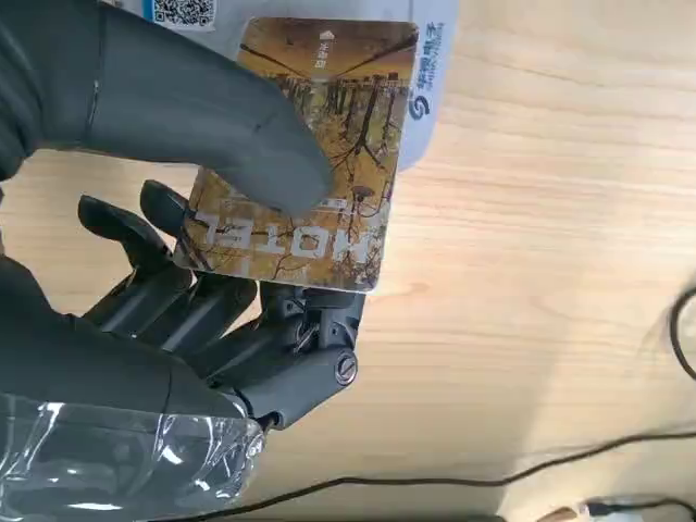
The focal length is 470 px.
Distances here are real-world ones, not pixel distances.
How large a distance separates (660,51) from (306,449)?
33.1 centimetres

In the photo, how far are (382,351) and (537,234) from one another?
0.406 ft

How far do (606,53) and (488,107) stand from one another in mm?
65

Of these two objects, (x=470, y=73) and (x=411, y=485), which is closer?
(x=470, y=73)

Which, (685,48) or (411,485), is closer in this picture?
(685,48)

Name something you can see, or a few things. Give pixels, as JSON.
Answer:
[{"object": "brown-and-gold hotel card", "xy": [363, 163]}]

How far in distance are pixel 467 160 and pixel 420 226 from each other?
45 millimetres

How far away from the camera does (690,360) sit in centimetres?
39.1

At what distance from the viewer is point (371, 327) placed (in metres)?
0.30

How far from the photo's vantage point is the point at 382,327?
308 millimetres

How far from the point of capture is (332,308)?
13.2 centimetres

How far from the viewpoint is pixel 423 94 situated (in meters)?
0.24

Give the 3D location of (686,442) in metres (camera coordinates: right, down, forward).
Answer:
(0.310, 0.167, 0.446)

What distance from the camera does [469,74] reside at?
240mm

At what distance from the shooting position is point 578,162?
0.918 feet

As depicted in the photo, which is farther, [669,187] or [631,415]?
[631,415]

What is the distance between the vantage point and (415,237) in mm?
280

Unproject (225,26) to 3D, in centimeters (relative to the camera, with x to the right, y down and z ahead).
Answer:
(-5.4, -10.4, 20.6)
